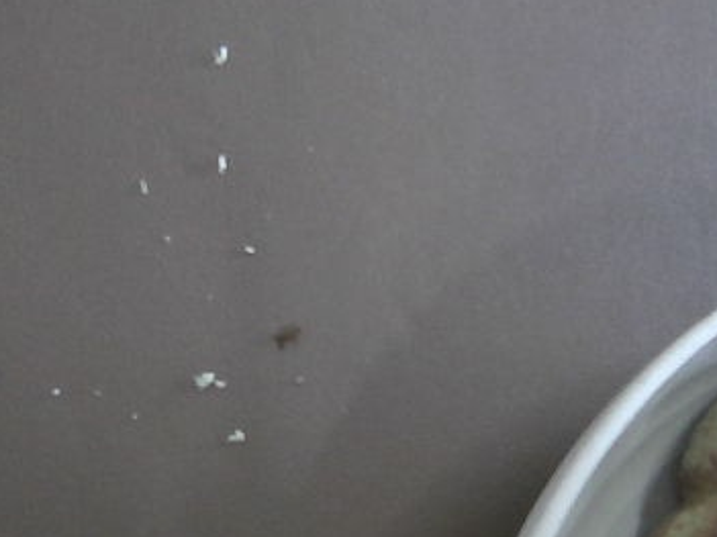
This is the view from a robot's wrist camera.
Question: How far off is pixel (146, 423) from whoever took this picture?
[a] 0.231 meters [b] 0.162 meters [c] 0.114 meters [d] 0.080 meters
Answer: [b] 0.162 meters

Question: How far off is pixel (460, 311) from whoever took this picture?
[a] 0.180 meters [b] 0.312 meters
Answer: [a] 0.180 meters

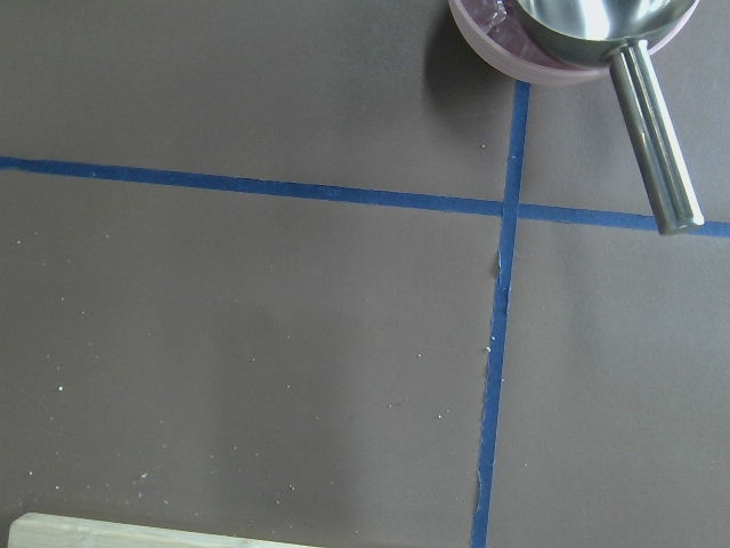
Question: How far off is pixel (459, 508) from whoever took this picture?
[a] 0.091 meters [b] 0.046 meters [c] 0.179 meters [d] 0.353 meters
Answer: [d] 0.353 meters

Question: How far off is pixel (334, 83) from whoever took this picture?
[a] 0.209 meters [b] 1.082 meters [c] 0.625 meters [d] 0.361 meters
Answer: [d] 0.361 meters

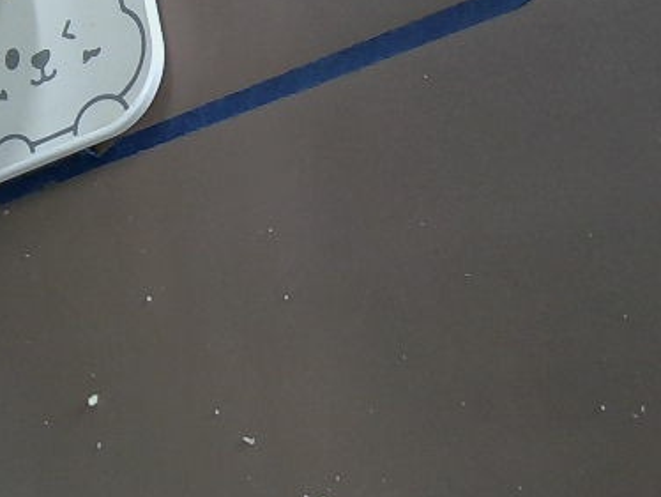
Question: How far off is pixel (340, 76) from whoever took this picture?
[a] 0.520 meters [b] 0.315 meters
Answer: [b] 0.315 meters

Question: How far off is pixel (578, 352) from whoever took this picture?
[a] 0.106 meters [b] 0.274 meters [c] 0.170 meters [d] 0.440 meters
Answer: [b] 0.274 meters

